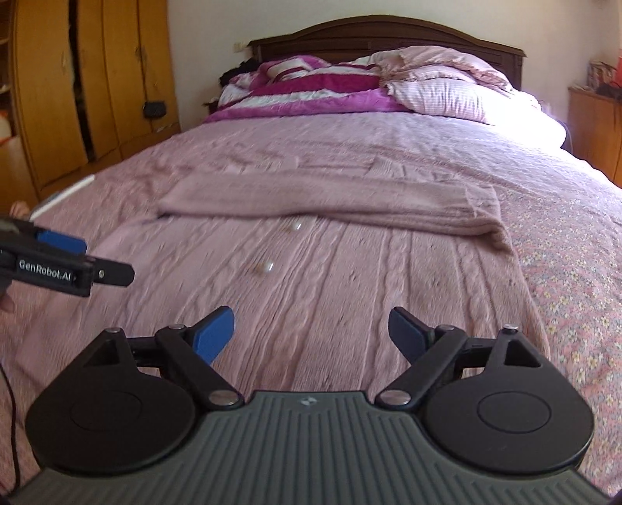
(1) Can you tell if pixel 533,134 is closer to the camera than pixel 168,28?
Solution: Yep
(2) Kindly provide the distance between pixel 533,134 and pixel 439,192. In cm, please. Digits only.
Solution: 118
(3) Pixel 439,192 — depth? In cm, please. Digits only.
Solution: 33
